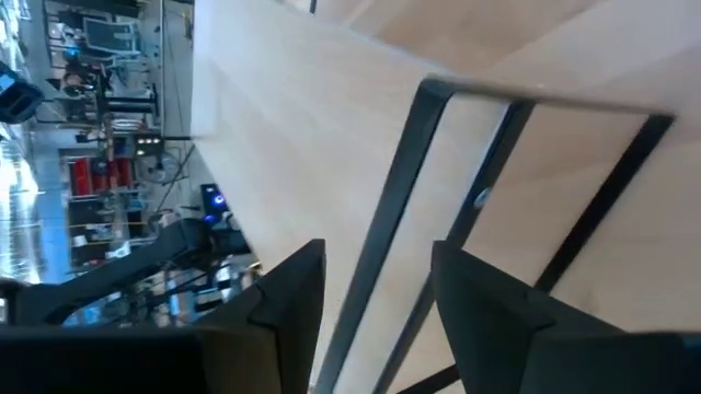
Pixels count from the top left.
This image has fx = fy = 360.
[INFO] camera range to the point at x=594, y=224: 8.7 inches.
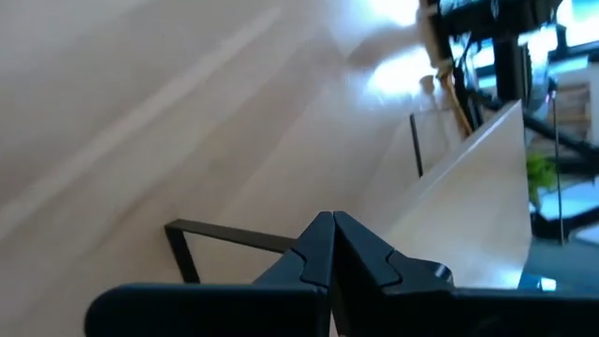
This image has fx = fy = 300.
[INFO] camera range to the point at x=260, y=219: 10.6 inches.
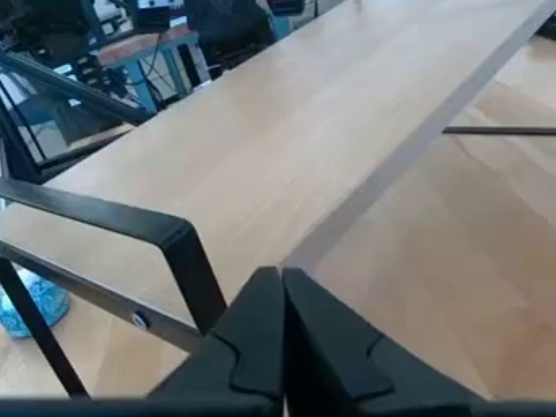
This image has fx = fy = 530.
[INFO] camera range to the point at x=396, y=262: 15.1 inches.
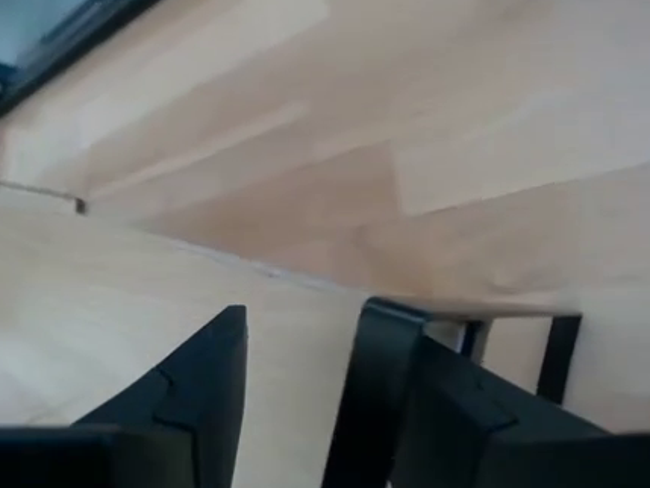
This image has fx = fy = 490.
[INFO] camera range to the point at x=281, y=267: 12.4 inches.
